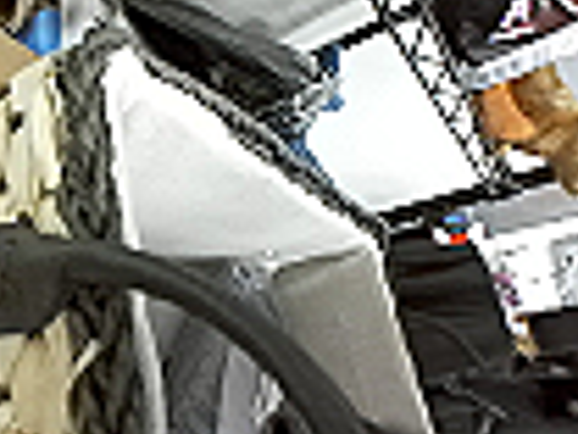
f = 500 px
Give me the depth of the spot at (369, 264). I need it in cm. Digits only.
45.2
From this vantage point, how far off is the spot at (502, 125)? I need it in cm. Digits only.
54.3
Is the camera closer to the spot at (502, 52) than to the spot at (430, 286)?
yes
